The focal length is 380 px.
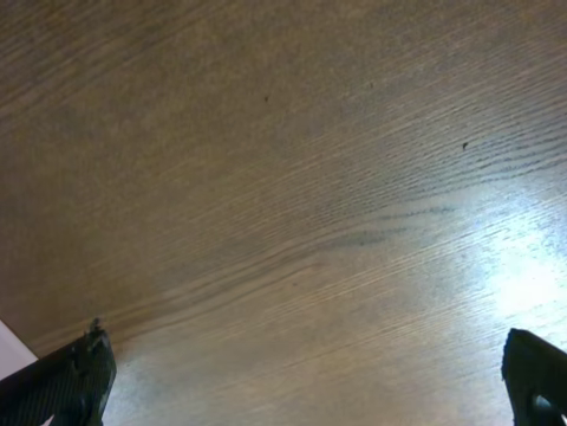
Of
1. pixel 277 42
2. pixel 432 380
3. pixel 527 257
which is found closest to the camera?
pixel 277 42

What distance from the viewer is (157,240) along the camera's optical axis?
0.888 feet

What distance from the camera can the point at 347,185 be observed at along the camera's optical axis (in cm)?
24.9

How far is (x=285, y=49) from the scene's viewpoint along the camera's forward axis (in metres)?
0.222

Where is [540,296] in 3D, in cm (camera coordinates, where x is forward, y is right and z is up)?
(27.3, 19.0, -6.2)

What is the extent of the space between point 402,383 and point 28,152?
32.1 cm

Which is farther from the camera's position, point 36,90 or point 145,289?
point 145,289

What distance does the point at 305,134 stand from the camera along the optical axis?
0.239 metres

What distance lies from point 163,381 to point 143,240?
127 millimetres

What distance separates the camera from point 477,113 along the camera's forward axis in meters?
0.229

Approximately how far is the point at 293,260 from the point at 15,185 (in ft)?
0.632

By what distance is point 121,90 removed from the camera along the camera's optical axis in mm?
234

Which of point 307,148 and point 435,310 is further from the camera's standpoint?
point 435,310

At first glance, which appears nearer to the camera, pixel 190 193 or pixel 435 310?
pixel 190 193

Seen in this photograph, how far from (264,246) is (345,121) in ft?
0.331

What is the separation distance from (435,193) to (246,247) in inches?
5.23

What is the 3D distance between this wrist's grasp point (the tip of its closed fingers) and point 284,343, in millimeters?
214

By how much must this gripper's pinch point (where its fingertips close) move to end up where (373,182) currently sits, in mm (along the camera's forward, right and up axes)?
(153, 55, 54)

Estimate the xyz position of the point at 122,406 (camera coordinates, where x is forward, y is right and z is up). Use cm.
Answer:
(32.9, -13.7, -16.4)

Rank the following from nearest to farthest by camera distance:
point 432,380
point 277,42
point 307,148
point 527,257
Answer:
1. point 277,42
2. point 307,148
3. point 527,257
4. point 432,380

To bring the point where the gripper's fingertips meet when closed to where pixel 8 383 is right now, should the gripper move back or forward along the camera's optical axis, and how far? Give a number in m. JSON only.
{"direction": "back", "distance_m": 0.026}

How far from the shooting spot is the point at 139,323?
297mm

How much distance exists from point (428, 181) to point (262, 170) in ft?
0.354

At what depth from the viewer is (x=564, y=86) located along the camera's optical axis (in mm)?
221

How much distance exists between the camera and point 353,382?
0.310 m

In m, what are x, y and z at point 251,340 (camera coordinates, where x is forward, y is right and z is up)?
(0.298, -0.025, -0.098)

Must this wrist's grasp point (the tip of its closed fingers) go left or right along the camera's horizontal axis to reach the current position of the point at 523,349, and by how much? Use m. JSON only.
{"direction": "right", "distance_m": 0.051}
